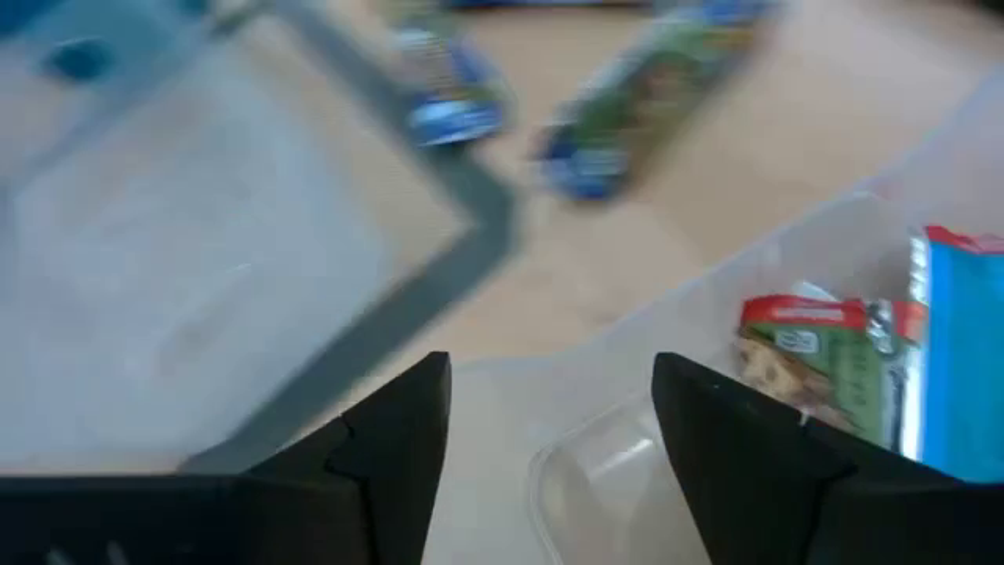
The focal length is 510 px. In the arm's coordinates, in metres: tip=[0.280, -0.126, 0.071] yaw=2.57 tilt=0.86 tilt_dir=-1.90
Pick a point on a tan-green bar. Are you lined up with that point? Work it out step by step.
Tan-green bar: pixel (808, 353)
Where the gripper would land if lowered vertically: (591, 438)
Error right in the image ~ 0.058 m
Error up in the image ~ 0.009 m
Image right, in the arm's axes = (cos(yaw), sin(yaw)) = (cos(2.57), sin(2.57)) = (-0.841, 0.541)
Image up, in the arm's axes = (-sin(yaw), cos(yaw)) = (-0.541, -0.841)
Move = error right * image right + error up * image up = 0.058 * (-0.841, 0.541) + 0.009 * (-0.541, -0.841) = (-0.054, 0.024) m
New position = tip + move = (0.280, -0.126) + (-0.054, 0.024) = (0.226, -0.102) m
Distance to move = sqrt((-0.054)**2 + 0.024**2) = 0.059 m
Lined up (within 0.02 m)? 0.059 >= 0.02, so no
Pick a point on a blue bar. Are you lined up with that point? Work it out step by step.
Blue bar: pixel (957, 361)
Where the gripper would land if lowered vertically: (591, 438)
Error right in the image ~ 0.089 m
Error up in the image ~ 0.005 m
Image right, in the arm's axes = (cos(yaw), sin(yaw)) = (cos(2.57), sin(2.57)) = (-0.841, 0.541)
Image up, in the arm's axes = (-sin(yaw), cos(yaw)) = (-0.541, -0.841)
Move = error right * image right + error up * image up = 0.089 * (-0.841, 0.541) + 0.005 * (-0.541, -0.841) = (-0.078, 0.044) m
New position = tip + move = (0.280, -0.126) + (-0.078, 0.044) = (0.202, -0.082) m
Distance to move = sqrt((-0.078)**2 + 0.044**2) = 0.090 m
Lined up (within 0.02 m)? 0.090 >= 0.02, so no
